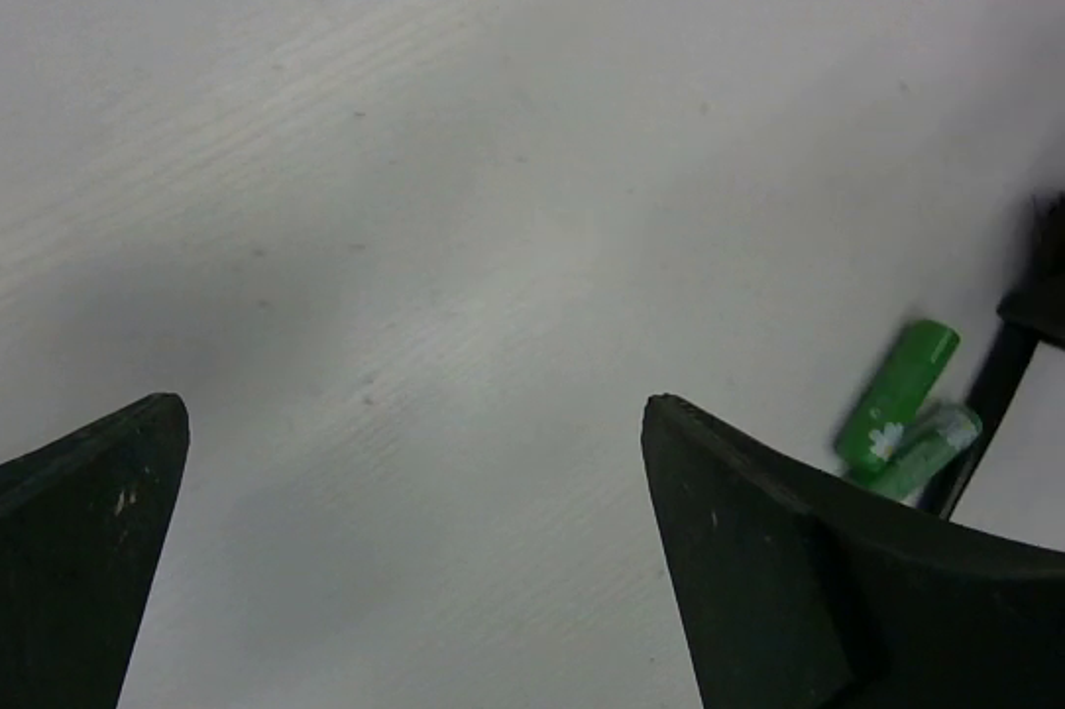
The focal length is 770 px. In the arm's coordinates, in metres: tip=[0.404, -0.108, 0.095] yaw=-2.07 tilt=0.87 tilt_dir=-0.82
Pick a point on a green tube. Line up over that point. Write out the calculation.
Green tube: pixel (871, 436)
Where the gripper would land: (317, 363)
Gap right in the picture ≈ 0.222 m
Gap up in the picture ≈ -0.040 m
Picture right, in the arm's axes = (cos(yaw), sin(yaw)) = (cos(-2.07), sin(-2.07)) = (-0.479, -0.878)
Picture up, in the arm's axes = (-sin(yaw), cos(yaw)) = (0.878, -0.479)
Move = gap right · picture right + gap up · picture up = 0.222 · (-0.479, -0.878) + (-0.040) · (0.878, -0.479) = (-0.141, -0.176) m
Goal = tip + move = (0.404, -0.108) + (-0.141, -0.176) = (0.263, -0.284) m
Distance to move = √((-0.141)² + (-0.176)²) = 0.226 m
Already lined up (within 0.02 m)? 0.226 ≥ 0.02, so no
